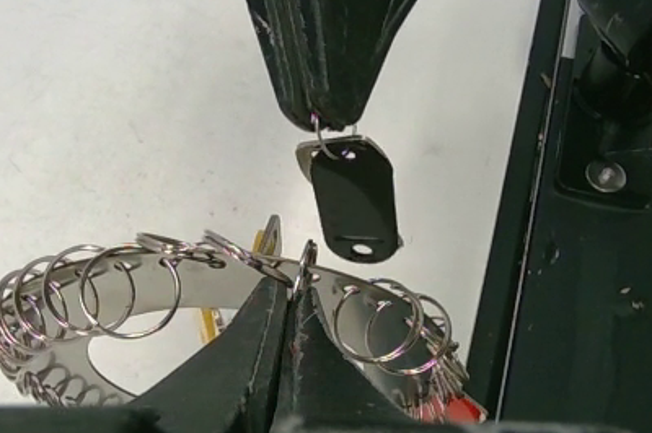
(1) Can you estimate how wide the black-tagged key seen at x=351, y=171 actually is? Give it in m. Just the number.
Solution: 0.020
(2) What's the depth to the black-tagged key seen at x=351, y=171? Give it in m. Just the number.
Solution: 0.158
